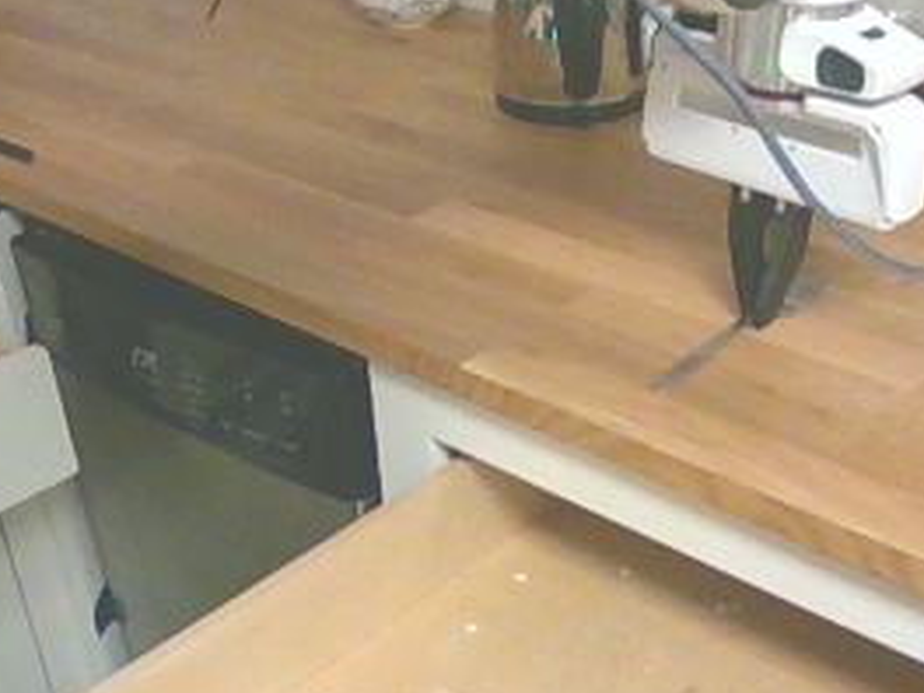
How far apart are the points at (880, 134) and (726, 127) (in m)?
0.117
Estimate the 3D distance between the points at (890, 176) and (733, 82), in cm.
12.0
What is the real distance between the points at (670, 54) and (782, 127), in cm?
9.4
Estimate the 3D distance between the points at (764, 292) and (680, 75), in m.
0.150
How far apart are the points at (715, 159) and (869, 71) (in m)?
0.140
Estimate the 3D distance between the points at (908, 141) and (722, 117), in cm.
12.9
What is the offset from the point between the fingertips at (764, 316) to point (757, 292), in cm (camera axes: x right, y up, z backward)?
-0.6, 1.5, 1.1
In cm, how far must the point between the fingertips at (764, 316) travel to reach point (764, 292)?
2.7
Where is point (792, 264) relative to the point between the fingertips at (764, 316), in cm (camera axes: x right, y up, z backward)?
1.4, 3.2, 3.0
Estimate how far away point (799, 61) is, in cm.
78.3
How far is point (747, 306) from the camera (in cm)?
91.2
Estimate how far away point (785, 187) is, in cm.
84.5
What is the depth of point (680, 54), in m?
0.867
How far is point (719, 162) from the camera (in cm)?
87.5
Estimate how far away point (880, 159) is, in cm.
78.6
